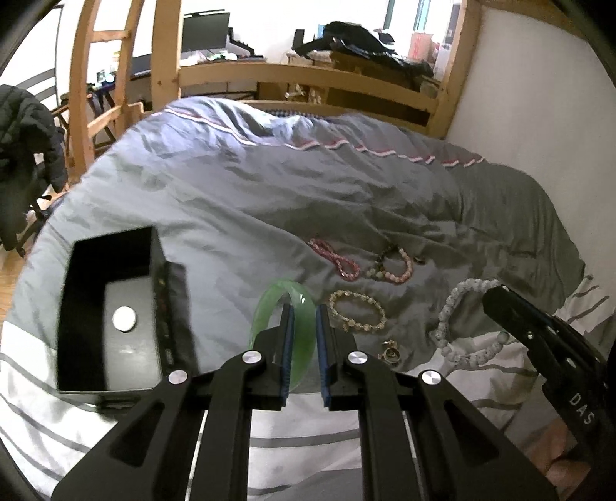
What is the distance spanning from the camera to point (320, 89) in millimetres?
824

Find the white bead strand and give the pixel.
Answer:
(462,320)

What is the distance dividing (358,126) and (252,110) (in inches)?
11.03

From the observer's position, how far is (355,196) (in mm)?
383

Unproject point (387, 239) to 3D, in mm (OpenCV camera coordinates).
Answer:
(123, -25, 344)

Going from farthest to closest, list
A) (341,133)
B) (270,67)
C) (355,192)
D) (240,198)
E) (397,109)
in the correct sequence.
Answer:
(397,109)
(270,67)
(341,133)
(355,192)
(240,198)

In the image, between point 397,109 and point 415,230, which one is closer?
point 415,230

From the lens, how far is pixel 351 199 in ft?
1.242

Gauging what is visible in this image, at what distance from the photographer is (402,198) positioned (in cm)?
39.8

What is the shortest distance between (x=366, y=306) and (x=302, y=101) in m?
1.612

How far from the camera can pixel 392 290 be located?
0.289 m

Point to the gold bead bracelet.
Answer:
(357, 312)

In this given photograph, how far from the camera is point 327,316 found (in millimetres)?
107

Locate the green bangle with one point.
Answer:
[269,304]

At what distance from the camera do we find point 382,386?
6.3 cm

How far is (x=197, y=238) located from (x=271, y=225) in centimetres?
10.0

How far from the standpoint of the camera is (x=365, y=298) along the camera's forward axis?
279 mm

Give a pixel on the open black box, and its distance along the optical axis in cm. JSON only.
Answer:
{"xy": [107, 308], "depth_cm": 20.5}

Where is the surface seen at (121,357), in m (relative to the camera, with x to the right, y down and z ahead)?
(-0.195, 0.107, 0.177)

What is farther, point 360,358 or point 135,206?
point 135,206

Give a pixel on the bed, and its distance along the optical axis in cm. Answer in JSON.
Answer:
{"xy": [230, 185], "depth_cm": 37.3}

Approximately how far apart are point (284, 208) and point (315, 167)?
0.499ft
